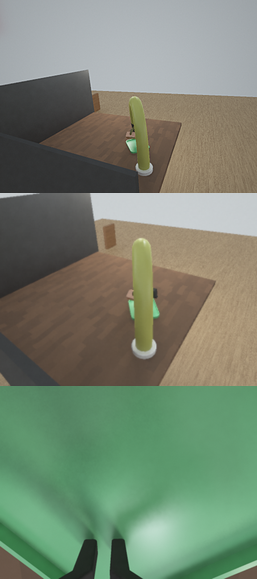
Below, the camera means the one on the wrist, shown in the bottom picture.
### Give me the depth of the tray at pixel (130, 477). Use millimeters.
Approximately 93 millimeters.

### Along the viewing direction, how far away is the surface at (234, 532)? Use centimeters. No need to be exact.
Approximately 10 centimeters.

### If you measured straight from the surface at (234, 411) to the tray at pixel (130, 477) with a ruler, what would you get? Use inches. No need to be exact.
Approximately 2 inches.

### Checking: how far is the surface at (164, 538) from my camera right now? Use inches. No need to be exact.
Approximately 4 inches.

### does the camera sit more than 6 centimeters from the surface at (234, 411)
Yes.

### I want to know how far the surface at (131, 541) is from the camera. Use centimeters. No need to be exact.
Approximately 11 centimeters.

